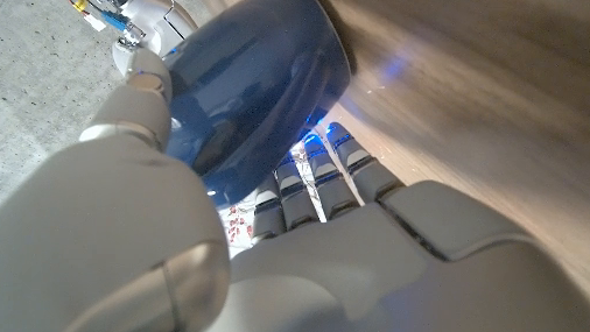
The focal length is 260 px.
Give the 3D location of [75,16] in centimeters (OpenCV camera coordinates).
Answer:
(-58.7, -36.7, 69.4)

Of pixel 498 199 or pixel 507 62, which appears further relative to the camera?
pixel 498 199

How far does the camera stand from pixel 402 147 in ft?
0.541

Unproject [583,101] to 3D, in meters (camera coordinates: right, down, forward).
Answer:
(0.065, -0.013, 0.059)

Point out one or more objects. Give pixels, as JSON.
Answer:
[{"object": "mug", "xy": [250, 79]}]

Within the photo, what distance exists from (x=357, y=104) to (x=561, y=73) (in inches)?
5.18

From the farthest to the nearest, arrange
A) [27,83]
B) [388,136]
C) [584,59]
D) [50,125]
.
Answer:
[50,125], [27,83], [388,136], [584,59]

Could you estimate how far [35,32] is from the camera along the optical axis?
2.213ft

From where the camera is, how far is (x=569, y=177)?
2.93 inches

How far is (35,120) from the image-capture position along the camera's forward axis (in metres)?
0.797

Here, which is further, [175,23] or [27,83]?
[27,83]

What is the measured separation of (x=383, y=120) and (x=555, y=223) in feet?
0.308

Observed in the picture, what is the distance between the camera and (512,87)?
72mm

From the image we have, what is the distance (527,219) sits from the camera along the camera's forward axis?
10.3cm

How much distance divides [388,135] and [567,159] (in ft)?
0.345

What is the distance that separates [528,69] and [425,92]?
44 mm

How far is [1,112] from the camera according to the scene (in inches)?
29.33

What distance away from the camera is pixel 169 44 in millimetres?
388
